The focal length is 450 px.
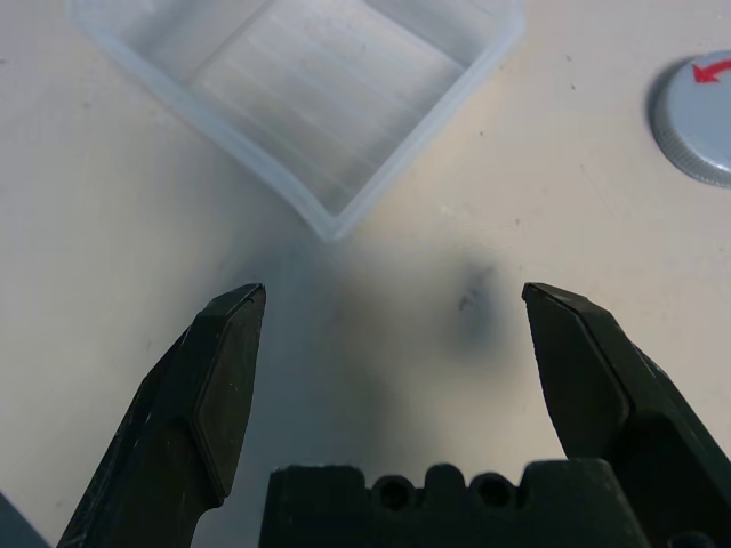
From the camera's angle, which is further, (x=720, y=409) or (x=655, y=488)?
(x=720, y=409)

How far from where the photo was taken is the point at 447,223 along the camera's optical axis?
0.171 meters

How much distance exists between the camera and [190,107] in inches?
7.68

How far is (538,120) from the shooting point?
179 mm

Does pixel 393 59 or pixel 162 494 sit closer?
pixel 162 494

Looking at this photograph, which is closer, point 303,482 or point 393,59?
point 303,482

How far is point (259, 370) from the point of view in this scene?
0.531ft

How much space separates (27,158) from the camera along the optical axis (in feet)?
0.642

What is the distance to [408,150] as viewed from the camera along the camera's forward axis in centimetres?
18.0

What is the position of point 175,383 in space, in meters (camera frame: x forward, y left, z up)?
(0.085, 0.034, -0.020)

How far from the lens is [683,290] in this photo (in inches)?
6.14

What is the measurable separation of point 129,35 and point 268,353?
16.6 centimetres

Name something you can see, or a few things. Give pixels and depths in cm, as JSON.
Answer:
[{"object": "round grey cap", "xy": [703, 113], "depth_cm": 16.6}]

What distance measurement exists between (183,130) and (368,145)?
0.080 meters

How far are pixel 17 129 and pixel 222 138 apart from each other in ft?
0.316

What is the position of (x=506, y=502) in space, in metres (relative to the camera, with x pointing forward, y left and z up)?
(0.062, -0.021, -0.032)

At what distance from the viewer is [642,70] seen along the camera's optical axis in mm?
180

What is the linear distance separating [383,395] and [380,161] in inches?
3.55
